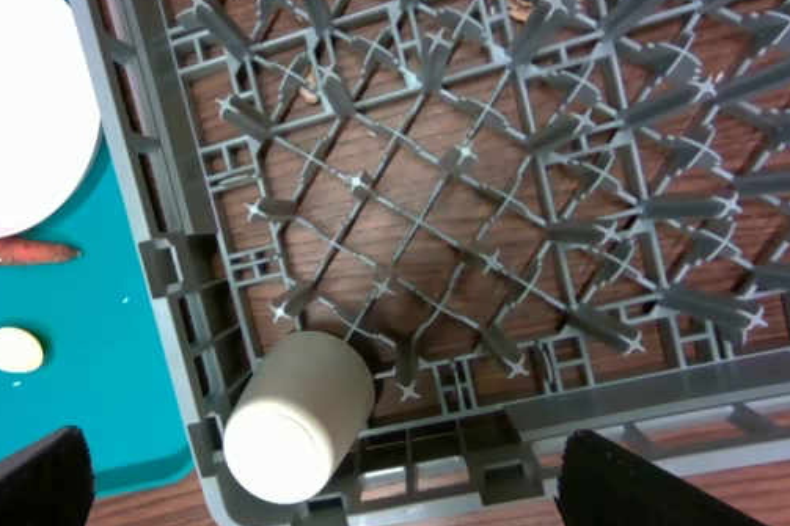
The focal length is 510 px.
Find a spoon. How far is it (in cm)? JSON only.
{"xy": [8, 349], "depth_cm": 36.5}
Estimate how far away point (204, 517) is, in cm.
37.4
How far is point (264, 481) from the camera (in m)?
0.250
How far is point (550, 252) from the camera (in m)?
0.312
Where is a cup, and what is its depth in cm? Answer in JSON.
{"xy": [305, 405], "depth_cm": 24.6}
